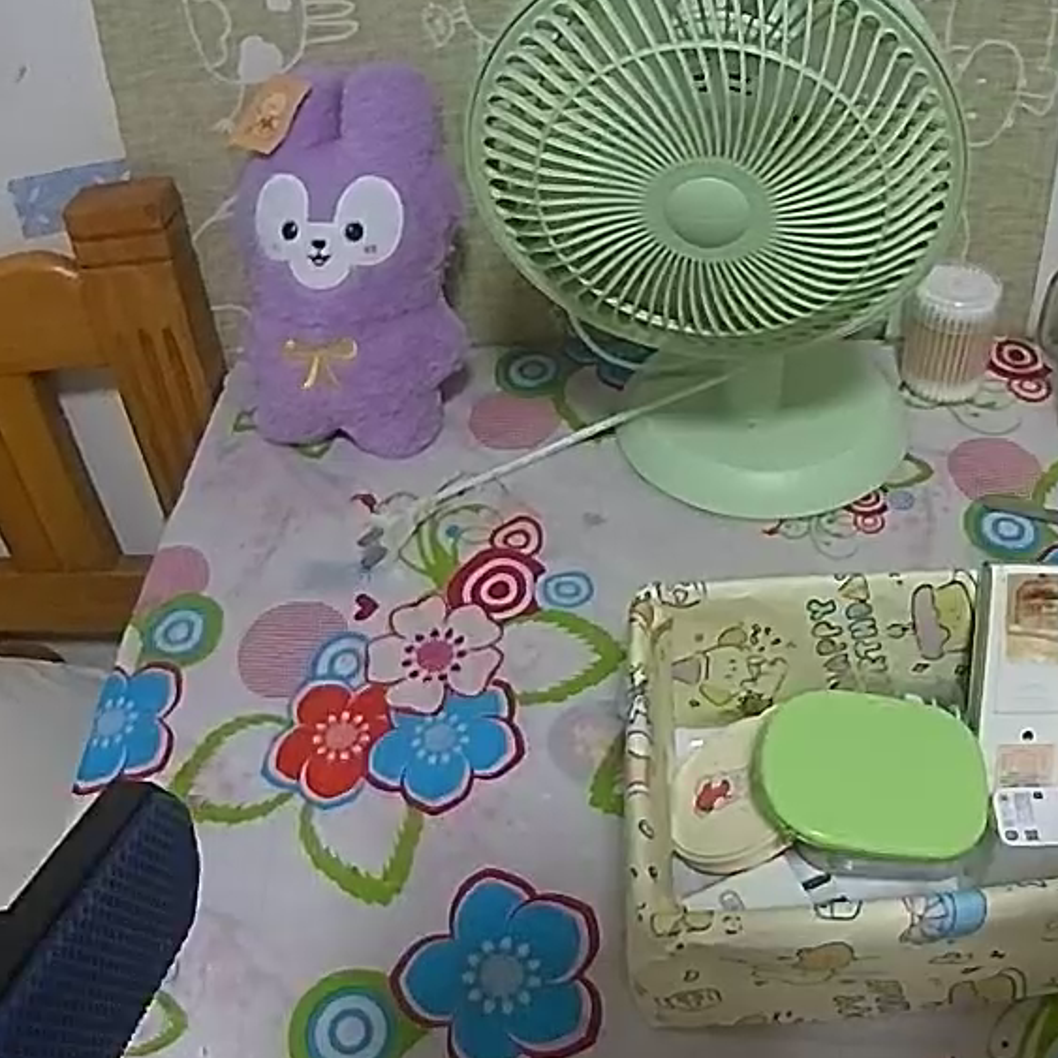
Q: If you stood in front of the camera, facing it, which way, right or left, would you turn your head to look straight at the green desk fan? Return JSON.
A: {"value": "left"}
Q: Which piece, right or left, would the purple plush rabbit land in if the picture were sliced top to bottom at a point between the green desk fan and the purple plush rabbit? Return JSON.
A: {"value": "left"}
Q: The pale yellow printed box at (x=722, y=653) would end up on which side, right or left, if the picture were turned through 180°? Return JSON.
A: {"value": "left"}
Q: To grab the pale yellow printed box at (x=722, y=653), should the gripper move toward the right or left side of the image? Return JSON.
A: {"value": "right"}
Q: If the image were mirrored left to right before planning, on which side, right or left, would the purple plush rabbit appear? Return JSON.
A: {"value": "right"}
